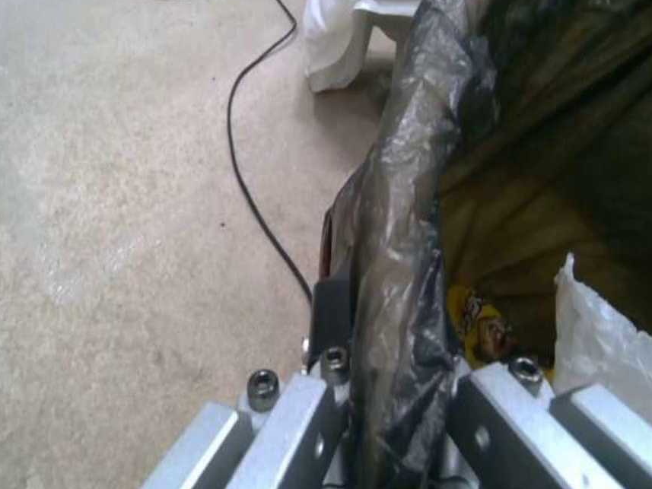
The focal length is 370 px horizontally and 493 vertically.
From where this photo was taken, how far away is the spot at (138, 391)? No need to be exact. -> 40 cm
how far away is the spot at (242, 123) from the camera in this shot
No need to be exact. -> 65 cm
Distance of the spot at (152, 437) from the lens? No need to be exact. -> 37 cm
What is the Euclidean distance between the spot at (380, 84) and the spot at (94, 438)? No need to be exact. -> 64 cm
Check whether the distance from the camera to the spot at (239, 74) exceeds 100 cm. Write 1 for yes and 0 for no. -> 0
Distance from camera to the spot at (380, 84): does it exceed 46 cm? Write 1 for yes and 0 for no. -> 1
Now find how far the spot at (239, 74) is from the spot at (138, 391). No need to be exact. -> 50 cm
Find the real distance, not the image one, between the spot at (152, 437) and the spot at (1, 452). No need to be exact. -> 14 cm
